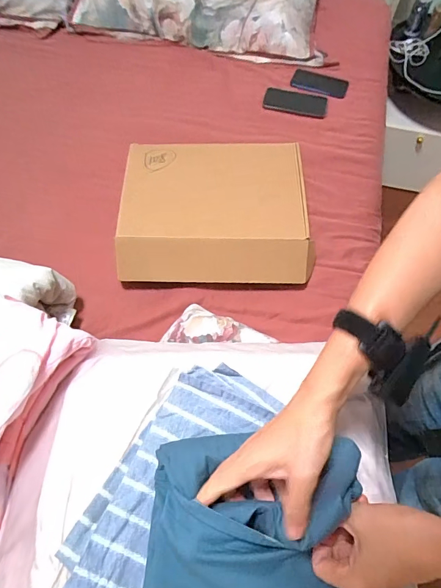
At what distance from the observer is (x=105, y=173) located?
978mm

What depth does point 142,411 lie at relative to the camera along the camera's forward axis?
1.679 ft

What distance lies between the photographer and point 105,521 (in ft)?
1.307

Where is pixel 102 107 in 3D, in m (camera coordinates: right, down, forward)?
(-0.304, -0.480, 1.047)

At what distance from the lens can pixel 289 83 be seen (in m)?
1.098

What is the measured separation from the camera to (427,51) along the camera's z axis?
1481 millimetres

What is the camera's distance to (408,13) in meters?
1.514

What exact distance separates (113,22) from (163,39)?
6.00 inches

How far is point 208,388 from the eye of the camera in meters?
0.465

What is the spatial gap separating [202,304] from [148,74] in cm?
73.6

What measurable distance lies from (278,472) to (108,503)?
20.2 cm

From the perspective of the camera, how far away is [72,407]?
0.523m

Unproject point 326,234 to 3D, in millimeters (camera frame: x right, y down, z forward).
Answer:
(230, -125, 841)

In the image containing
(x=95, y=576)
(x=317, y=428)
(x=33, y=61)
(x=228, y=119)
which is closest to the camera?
(x=317, y=428)

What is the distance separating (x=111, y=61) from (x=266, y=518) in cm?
122.1

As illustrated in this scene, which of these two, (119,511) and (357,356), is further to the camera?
(119,511)

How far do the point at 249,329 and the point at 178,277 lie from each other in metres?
0.170

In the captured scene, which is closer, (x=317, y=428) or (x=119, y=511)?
(x=317, y=428)

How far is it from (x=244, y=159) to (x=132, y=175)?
229mm

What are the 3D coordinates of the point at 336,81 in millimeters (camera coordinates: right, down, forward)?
(329, -591, 1120)

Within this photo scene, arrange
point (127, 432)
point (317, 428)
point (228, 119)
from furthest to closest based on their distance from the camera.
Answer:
1. point (228, 119)
2. point (127, 432)
3. point (317, 428)

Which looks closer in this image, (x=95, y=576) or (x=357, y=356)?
(x=357, y=356)

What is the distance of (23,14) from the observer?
4.078 ft
